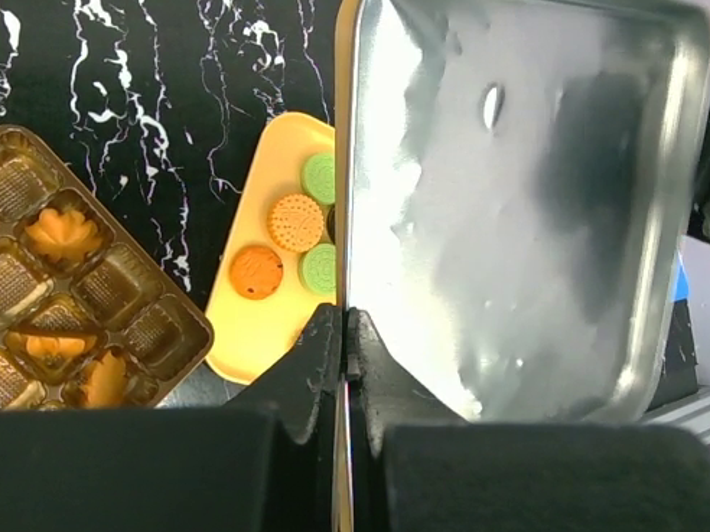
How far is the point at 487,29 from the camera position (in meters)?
0.161

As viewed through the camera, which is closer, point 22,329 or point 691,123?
point 691,123

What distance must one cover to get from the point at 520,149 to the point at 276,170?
29.4 cm

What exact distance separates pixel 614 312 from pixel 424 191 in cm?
13.3

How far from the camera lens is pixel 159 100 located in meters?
0.414

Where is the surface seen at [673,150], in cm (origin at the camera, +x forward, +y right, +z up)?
(23.2, 13.3, 4.8)

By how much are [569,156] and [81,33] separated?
0.352 metres

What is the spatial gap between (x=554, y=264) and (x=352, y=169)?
113 millimetres

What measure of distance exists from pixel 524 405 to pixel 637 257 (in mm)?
86

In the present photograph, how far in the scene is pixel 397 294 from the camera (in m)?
0.167

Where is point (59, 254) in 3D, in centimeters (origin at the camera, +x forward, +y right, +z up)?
(33.8, -17.8, 0.7)

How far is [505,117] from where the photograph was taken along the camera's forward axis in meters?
0.178

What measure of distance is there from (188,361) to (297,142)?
0.205m

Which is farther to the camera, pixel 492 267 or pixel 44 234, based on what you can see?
pixel 44 234

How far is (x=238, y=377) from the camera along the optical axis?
16.49 inches

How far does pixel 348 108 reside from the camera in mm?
131

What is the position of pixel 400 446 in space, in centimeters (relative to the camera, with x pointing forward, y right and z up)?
(3.9, 0.3, -1.2)

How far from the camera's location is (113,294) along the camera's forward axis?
34.8 cm

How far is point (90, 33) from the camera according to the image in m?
0.392

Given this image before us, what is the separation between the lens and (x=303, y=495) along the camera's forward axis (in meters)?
0.050

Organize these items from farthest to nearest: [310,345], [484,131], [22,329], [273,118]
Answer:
[273,118]
[22,329]
[484,131]
[310,345]

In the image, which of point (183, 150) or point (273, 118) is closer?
point (183, 150)

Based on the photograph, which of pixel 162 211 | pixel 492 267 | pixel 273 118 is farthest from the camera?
pixel 273 118
